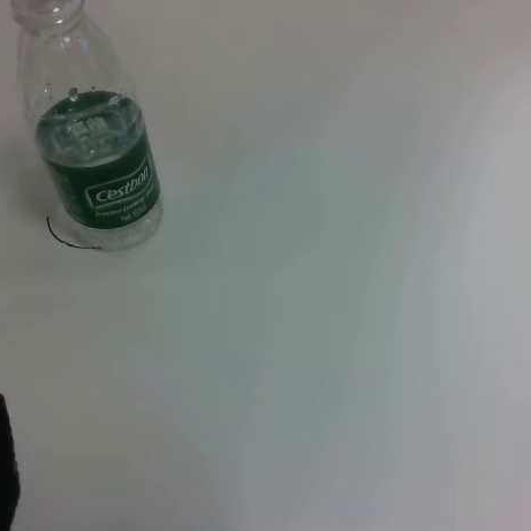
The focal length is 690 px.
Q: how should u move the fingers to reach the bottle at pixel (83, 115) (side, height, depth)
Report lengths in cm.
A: left by 9.9cm, up by 1.6cm, forward by 26.2cm
